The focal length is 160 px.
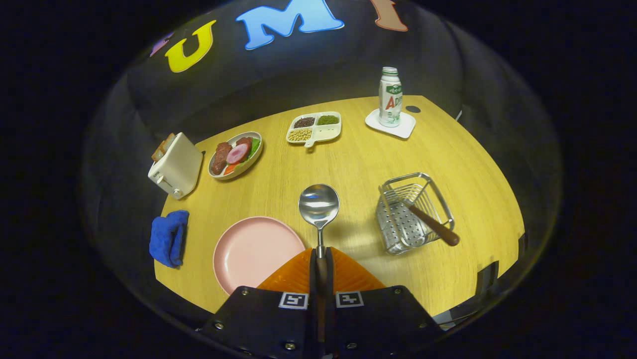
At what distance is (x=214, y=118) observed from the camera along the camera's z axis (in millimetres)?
558

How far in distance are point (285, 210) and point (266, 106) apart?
52.0 centimetres

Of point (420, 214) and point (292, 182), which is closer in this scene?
point (420, 214)

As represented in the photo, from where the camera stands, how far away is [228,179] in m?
0.40

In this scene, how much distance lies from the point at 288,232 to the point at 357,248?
11.6 centimetres

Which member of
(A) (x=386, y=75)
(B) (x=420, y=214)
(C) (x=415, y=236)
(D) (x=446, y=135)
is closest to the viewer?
(B) (x=420, y=214)

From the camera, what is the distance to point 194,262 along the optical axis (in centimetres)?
26.0

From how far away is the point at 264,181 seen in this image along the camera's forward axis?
1.214 feet

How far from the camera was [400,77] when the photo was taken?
17.16 inches

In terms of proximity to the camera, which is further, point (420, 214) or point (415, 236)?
point (415, 236)

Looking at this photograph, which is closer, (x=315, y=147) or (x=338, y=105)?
(x=315, y=147)

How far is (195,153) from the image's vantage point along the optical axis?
44.9 centimetres

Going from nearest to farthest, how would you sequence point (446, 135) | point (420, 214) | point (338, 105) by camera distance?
point (420, 214) < point (446, 135) < point (338, 105)

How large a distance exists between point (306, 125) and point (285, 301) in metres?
0.49

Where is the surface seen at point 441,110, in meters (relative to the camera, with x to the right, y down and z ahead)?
(0.444, -0.322, 0.421)

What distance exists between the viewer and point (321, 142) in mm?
419

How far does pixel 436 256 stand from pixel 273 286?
249 millimetres

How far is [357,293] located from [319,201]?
105 mm

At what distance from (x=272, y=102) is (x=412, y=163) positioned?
0.57 meters

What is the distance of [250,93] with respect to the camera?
49.3 centimetres

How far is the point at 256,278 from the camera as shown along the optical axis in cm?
22.9

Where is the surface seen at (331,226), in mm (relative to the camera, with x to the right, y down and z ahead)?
(17, 79, 272)

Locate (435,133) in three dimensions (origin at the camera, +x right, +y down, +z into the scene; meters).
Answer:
(0.321, -0.169, 0.357)
